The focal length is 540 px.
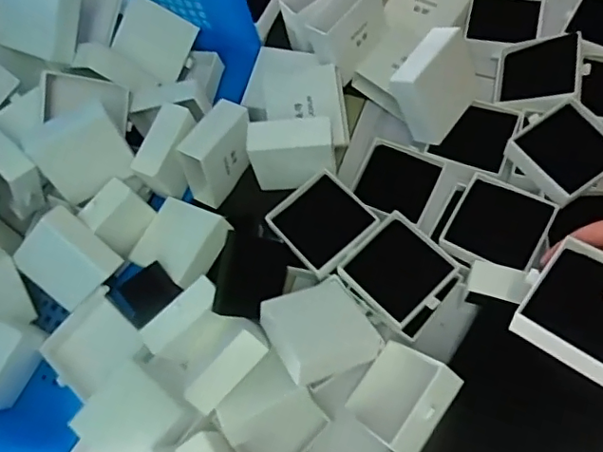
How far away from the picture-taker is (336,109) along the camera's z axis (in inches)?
25.18

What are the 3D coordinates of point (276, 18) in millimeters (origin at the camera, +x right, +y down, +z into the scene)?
(-34, -282, 727)

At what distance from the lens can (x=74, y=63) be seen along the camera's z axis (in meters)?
0.612

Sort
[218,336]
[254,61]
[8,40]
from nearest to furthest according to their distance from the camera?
[218,336]
[8,40]
[254,61]

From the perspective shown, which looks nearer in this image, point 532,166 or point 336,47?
point 532,166

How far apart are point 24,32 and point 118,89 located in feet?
0.416

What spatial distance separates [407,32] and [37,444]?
2.074 feet

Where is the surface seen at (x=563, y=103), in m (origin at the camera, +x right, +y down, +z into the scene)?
(0.292, -0.136, 0.601)

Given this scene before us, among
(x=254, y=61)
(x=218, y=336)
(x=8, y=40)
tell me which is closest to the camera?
(x=218, y=336)

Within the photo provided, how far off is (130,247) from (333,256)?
23.9cm

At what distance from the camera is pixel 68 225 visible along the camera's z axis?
1.804 feet

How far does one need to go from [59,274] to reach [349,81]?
420 millimetres

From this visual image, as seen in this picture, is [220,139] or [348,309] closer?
[348,309]

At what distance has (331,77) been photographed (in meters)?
0.635

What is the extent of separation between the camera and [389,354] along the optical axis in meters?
0.556

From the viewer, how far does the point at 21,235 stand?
64.9cm

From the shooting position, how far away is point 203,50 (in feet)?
2.345

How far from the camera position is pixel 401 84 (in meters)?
0.578

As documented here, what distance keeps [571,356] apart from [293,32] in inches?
20.04

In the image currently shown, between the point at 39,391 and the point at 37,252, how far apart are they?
0.172 meters

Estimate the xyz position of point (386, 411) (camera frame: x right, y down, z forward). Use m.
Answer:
(0.086, 0.187, 0.542)

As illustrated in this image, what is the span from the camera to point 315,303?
554 millimetres

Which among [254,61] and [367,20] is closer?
[367,20]
